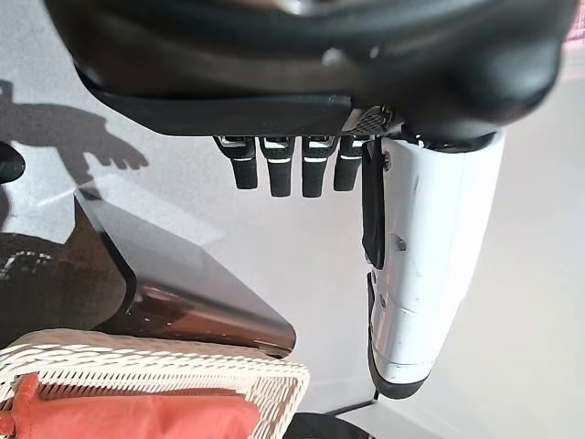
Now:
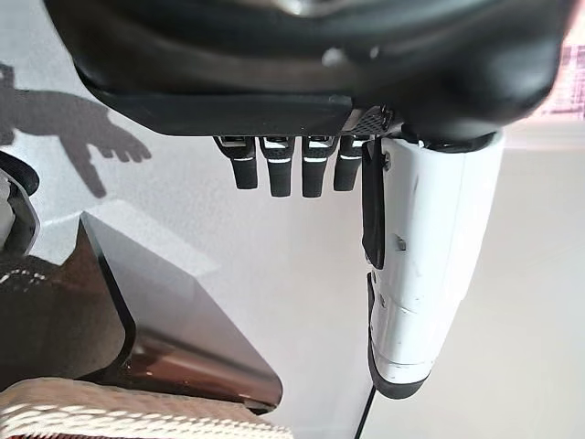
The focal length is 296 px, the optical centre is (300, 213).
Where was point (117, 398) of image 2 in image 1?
[127, 344]
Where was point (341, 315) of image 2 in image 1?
[351, 273]
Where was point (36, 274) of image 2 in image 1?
[41, 255]
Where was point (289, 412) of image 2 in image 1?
[311, 368]
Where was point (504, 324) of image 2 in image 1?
[515, 264]
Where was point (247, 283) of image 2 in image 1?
[253, 248]
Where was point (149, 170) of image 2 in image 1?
[136, 141]
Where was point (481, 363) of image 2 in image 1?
[494, 305]
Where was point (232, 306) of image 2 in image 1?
[242, 272]
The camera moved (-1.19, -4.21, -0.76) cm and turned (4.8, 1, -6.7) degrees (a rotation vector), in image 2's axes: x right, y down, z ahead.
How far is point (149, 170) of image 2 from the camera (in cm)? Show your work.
Match in image 1: (136, 141)
Lens distortion: small
Without the rotation = (136, 141) rotated by (-4.8, -1, 6.7) degrees = (140, 148)
Disparity in y = 148 - 170 = -22 px
Pixels from centre = 148 - 213 = -65 px
Depth = (focal length × move down - pixels from centre × move ahead) / disparity = (296 × (-4.21) - (-65) × (-0.76)) / (-22) = (-1246.16 - 49.4) / (-22) = -1295.56 / (-22) = 58.9 cm
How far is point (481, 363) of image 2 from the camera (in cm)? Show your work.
Match in image 1: (494, 305)
Lens distortion: small
Without the rotation = (494, 305) rotated by (-4.8, -1, 6.7) degrees = (479, 354)
Disparity in y = 354 - 363 = -9 px, too small to triangulate
Depth by eye ≈ 128.2 cm
